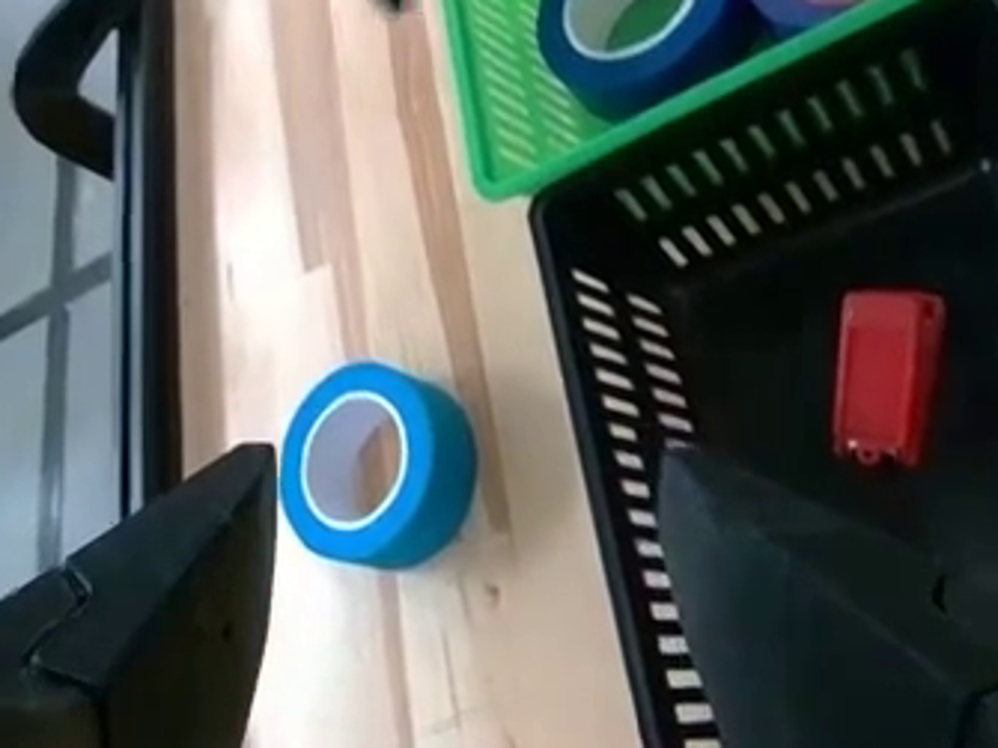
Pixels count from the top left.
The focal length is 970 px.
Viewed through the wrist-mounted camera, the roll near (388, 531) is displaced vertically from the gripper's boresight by ninety-four millimetres down.
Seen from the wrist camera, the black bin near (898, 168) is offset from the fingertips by one hundred nine millimetres right.
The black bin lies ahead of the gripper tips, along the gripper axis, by one hundred thirty-seven millimetres.
